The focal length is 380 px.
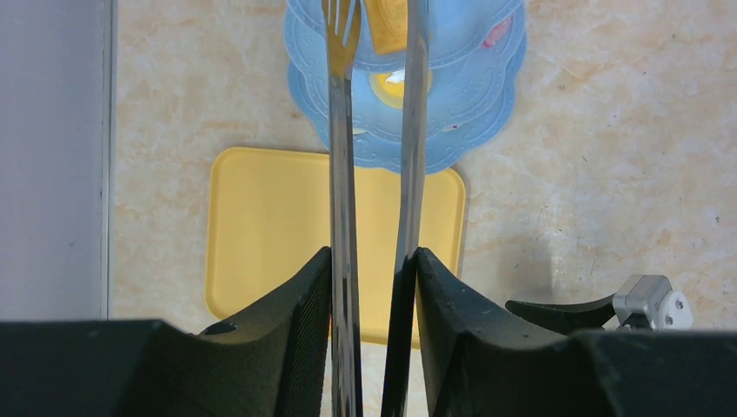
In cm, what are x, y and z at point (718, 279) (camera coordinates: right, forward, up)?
(38.2, 41.3, -7.9)

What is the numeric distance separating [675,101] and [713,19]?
0.09 metres

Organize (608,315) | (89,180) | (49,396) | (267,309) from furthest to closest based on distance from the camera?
(89,180) > (608,315) > (267,309) > (49,396)

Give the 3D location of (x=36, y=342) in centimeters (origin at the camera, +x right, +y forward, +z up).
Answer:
(-3.0, 3.3, -1.2)

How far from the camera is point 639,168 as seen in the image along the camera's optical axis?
16.36 inches

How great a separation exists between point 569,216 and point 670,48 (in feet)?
0.69

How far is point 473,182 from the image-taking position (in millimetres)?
437

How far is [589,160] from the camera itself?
0.42m

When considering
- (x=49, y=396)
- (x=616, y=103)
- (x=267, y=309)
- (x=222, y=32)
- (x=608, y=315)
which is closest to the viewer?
(x=49, y=396)

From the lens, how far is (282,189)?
460 millimetres

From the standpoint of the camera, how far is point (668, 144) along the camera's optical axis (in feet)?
1.35

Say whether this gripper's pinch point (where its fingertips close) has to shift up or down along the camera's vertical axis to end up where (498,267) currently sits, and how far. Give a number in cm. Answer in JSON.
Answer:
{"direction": "down", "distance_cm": 4.9}

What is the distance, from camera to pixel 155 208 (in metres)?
0.48

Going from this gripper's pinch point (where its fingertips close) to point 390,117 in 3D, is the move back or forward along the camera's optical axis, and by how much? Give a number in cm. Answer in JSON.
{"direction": "forward", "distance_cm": 18.6}

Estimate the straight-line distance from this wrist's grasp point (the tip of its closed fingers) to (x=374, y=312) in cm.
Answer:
32.7

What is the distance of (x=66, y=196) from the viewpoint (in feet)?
1.60

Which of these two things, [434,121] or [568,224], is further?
[568,224]

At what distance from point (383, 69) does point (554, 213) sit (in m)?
0.29

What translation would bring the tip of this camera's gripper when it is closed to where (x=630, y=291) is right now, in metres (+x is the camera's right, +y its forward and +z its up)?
(0.189, 0.126, -0.042)

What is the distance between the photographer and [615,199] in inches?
16.55

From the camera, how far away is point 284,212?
461mm

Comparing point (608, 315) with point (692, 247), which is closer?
point (608, 315)

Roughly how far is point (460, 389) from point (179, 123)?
19.67 inches

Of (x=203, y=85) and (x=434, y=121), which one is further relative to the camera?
(x=203, y=85)

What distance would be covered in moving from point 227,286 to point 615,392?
497 mm

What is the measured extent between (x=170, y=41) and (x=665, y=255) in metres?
0.64

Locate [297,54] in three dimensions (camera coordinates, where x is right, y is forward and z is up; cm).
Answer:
(-6.8, 33.0, 13.6)
